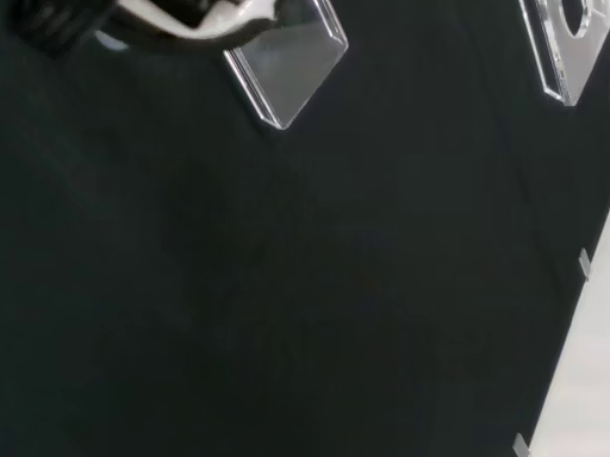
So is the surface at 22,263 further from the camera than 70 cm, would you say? nope
